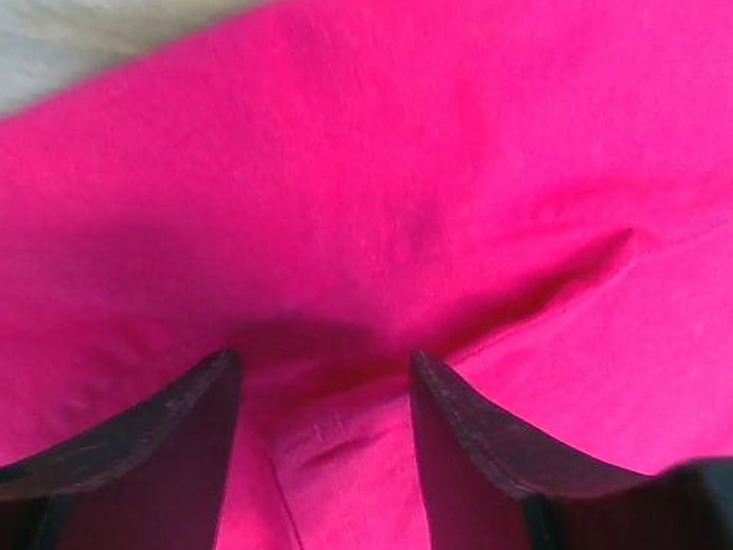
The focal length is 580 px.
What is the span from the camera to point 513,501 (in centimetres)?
6.7

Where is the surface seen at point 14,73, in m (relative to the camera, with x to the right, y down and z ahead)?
(-0.072, -0.041, 0.118)

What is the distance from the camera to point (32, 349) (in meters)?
0.131

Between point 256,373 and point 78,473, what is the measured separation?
3.12 inches

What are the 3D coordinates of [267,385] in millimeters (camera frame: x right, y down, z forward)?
(-27, 29, 154)

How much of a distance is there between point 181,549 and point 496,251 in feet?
0.349

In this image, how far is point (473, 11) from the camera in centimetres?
13.6

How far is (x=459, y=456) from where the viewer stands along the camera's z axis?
0.096m

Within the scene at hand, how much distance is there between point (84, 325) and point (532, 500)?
110mm

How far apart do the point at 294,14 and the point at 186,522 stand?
0.106m

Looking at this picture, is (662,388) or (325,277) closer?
(325,277)

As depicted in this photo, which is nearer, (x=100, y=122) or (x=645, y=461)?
(x=100, y=122)

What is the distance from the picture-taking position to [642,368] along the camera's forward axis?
0.200 metres

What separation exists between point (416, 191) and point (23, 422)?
11.0 centimetres

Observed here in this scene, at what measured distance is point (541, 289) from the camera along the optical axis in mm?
172

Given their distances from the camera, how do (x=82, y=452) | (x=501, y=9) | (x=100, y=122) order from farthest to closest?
(x=501, y=9) → (x=100, y=122) → (x=82, y=452)

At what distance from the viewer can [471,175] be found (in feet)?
0.491

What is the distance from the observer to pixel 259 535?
17.2 cm

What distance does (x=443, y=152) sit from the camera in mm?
145

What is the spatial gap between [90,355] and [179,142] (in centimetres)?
5.5

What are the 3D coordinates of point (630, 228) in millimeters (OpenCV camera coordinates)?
(78, -13, 174)

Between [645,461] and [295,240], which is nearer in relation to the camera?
[295,240]

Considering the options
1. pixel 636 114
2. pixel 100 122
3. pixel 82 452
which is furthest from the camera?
pixel 636 114
